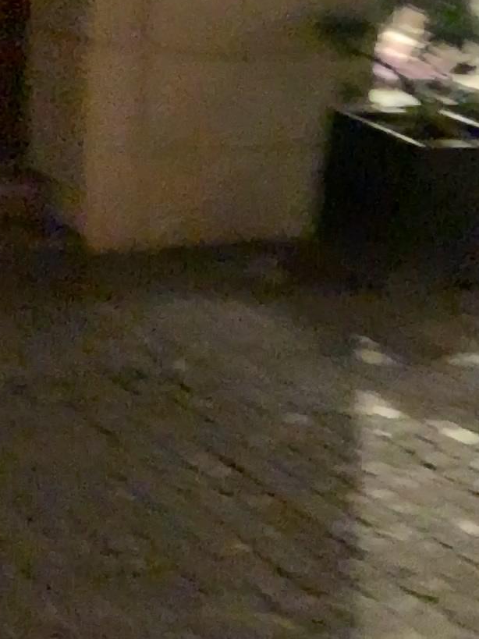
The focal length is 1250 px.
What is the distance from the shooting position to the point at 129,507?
2974 millimetres

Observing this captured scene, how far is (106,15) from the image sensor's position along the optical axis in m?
4.89

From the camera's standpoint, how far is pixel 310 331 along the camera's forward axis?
14.9 ft

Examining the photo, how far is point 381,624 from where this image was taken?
2508mm

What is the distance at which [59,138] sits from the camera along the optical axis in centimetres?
512

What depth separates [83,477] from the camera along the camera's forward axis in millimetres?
3125

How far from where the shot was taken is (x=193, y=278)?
16.6 ft

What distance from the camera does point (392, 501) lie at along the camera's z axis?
3136mm
